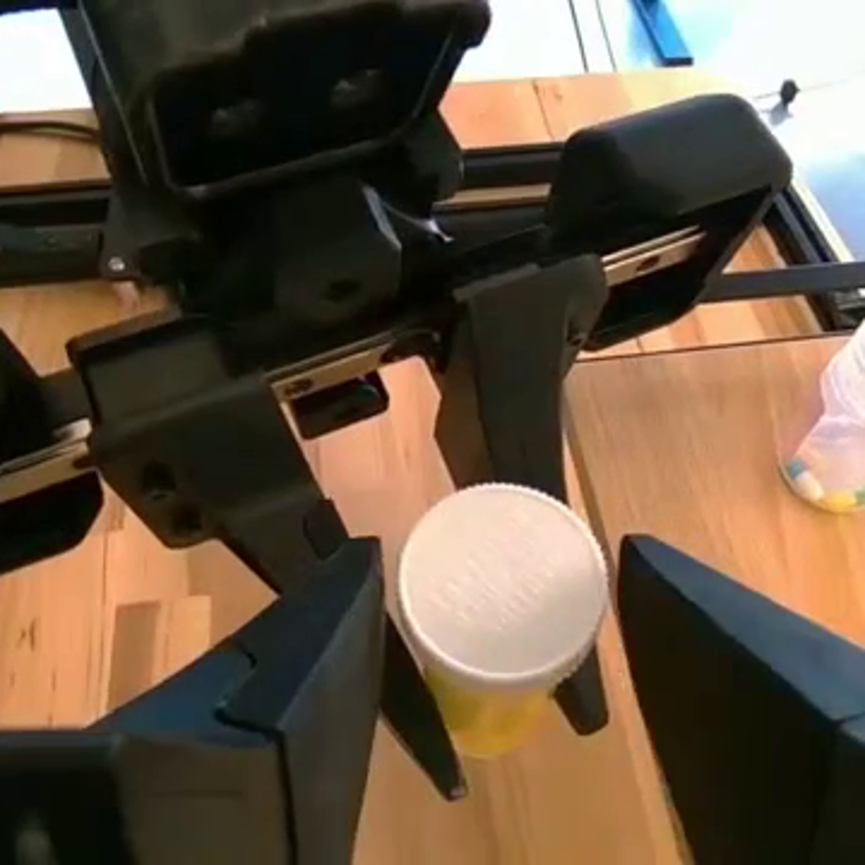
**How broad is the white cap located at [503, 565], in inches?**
1.0

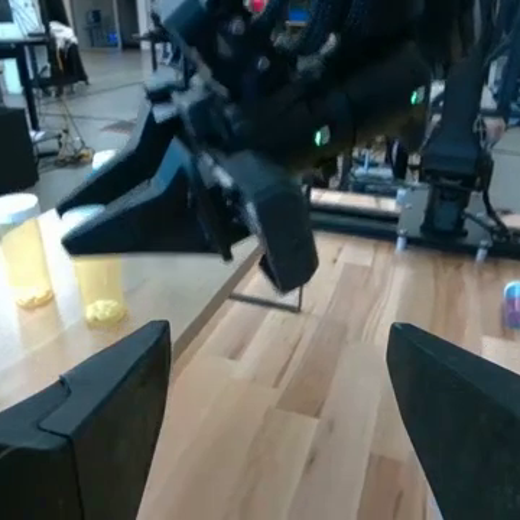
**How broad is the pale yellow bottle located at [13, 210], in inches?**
0.9

